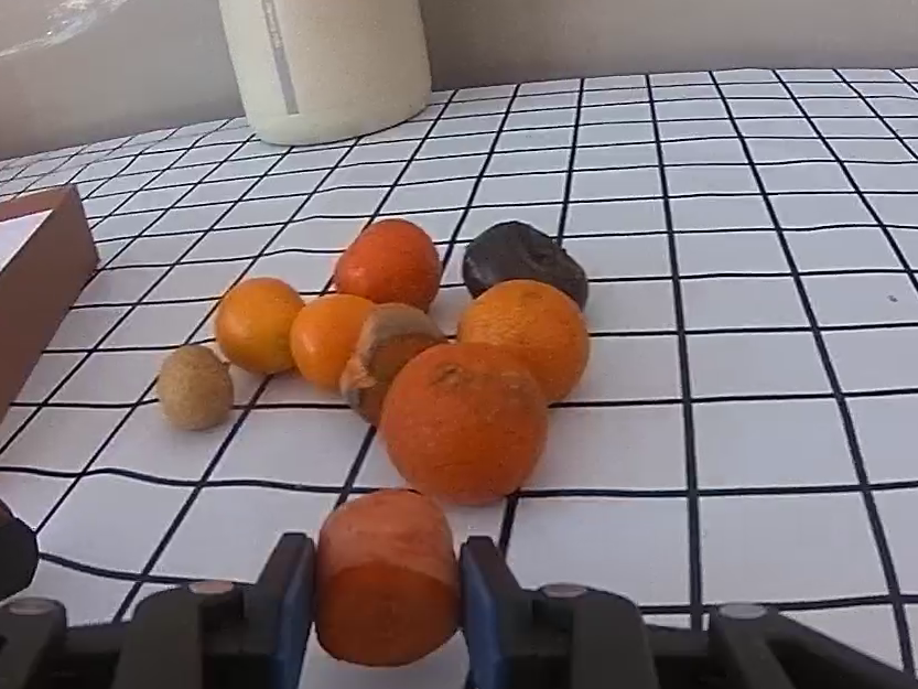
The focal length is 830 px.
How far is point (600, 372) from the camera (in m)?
0.254
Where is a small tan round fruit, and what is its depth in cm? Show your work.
Pixel: (193, 386)
Edge pixels: (191, 345), (196, 431)
Apparent size = √((196 − 191)² + (431 − 345)²) = 86 px
True size ≈ 2.8 cm
Depth = focal length × true size / apparent size = 830 × 2.8 / 86 = 27.0 cm
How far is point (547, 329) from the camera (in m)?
0.227
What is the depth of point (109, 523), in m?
0.234
